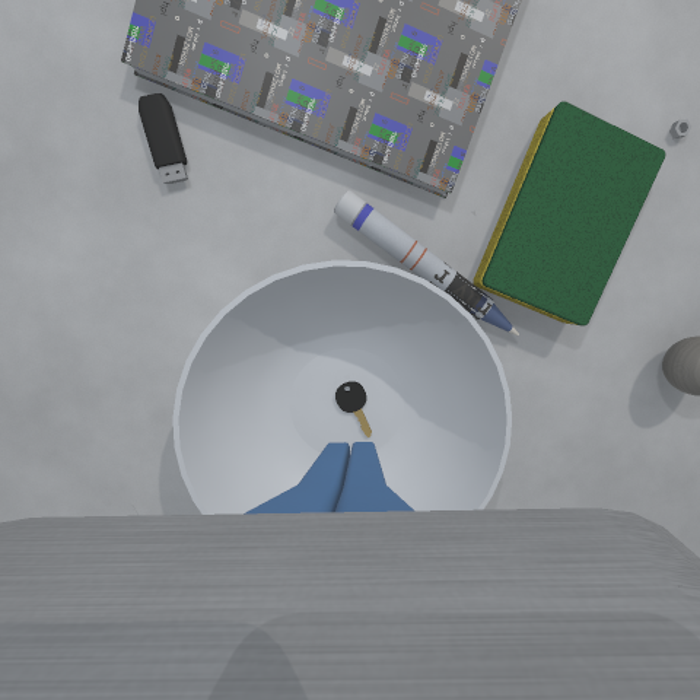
Q: For the next grasp on the nut near (683,131), shift left or shift right?
A: right
Q: to reach the sponge near (569,215) do the jaws go right?
A: Yes
Q: Homework: given the wrist camera view, must the robot's hand move up or down to point directly at the nut near (683,131)?
A: up
Q: Camera distance of the sponge near (569,215) (centimeters)? Number only.
A: 23.6
